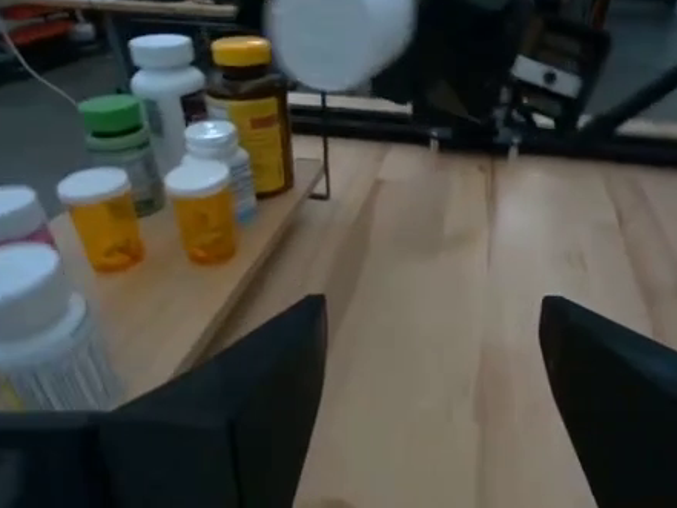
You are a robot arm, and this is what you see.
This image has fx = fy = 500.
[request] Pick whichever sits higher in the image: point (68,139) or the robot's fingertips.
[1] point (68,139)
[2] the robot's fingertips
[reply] 1
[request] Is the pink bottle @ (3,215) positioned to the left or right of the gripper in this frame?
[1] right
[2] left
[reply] 2
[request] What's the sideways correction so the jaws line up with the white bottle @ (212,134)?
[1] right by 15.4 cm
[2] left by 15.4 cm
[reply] 2
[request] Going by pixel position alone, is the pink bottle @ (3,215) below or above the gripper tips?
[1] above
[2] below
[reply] 1
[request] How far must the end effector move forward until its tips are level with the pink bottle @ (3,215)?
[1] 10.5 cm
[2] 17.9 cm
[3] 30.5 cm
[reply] 2
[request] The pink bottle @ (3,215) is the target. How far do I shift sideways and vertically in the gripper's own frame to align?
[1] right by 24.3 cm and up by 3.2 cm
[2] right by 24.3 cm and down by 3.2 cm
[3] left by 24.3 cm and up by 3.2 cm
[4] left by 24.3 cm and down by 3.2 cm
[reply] 4
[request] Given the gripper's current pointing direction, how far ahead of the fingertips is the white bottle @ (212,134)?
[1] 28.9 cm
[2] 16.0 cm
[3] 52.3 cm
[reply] 1
